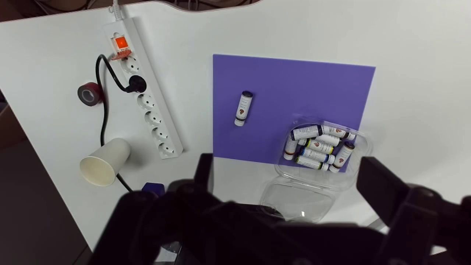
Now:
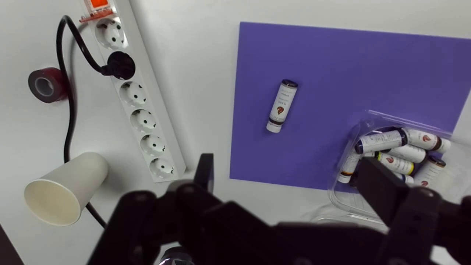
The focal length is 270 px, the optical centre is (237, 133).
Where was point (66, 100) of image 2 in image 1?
[101, 103]
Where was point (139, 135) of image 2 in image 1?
[150, 127]
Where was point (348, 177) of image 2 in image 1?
[291, 156]
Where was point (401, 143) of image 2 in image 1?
[318, 134]
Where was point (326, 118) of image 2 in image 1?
[275, 116]
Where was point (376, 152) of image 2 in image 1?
[307, 139]
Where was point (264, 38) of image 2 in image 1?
[229, 65]
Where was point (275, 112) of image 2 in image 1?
[238, 113]
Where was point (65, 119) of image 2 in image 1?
[100, 115]
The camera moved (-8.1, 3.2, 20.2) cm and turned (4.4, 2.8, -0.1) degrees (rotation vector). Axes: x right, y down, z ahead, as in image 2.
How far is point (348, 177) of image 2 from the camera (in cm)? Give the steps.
In image 1: (291, 156)
Lens distortion: small
Corrected for the turn = (291, 156) rotated by (-4.4, -2.8, 0.1) degrees = (278, 177)
Disparity in x = 278 - 348 = -70 px
Pixels from centre = 278 - 237 = 41 px
Depth = (focal length * move right - pixels from centre * move ahead) / disparity = (270 * (-8.1) - 41 * 20.2) / (-70) = (-2187 - 828.2) / (-70) = -3015.2 / (-70) = 43.1 cm
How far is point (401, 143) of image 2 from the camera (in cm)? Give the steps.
In image 1: (318, 134)
Lens distortion: small
Corrected for the turn = (318, 134) rotated by (-4.4, -2.8, 0.1) degrees = (304, 155)
Disparity in x = 304 - 401 = -97 px
Pixels from centre = 304 - 237 = 67 px
Depth = (focal length * move right - pixels from centre * move ahead) / disparity = (270 * (-8.1) - 67 * 20.2) / (-97) = (-2187 - 1353.4) / (-97) = -3540.4 / (-97) = 36.5 cm
